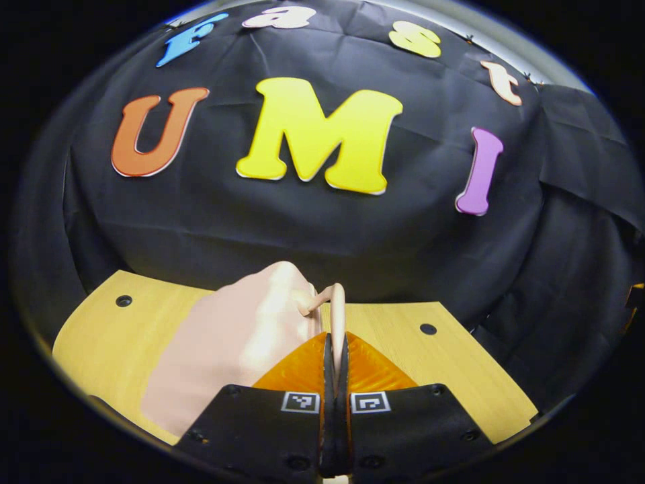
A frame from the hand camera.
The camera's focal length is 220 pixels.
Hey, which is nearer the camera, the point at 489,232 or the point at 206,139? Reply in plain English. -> Weighing the point at 489,232 against the point at 206,139 for camera distance, the nearer is the point at 206,139.
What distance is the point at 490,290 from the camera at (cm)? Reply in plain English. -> The image puts the point at 490,290 at a depth of 55.7 centimeters.
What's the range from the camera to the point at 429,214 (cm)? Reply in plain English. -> The estimated depth of the point at 429,214 from the camera is 47.3 centimeters.
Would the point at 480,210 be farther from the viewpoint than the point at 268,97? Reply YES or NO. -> YES.
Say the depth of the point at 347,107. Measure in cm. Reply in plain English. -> As far as I can tell, the point at 347,107 is 37.2 centimeters from the camera.
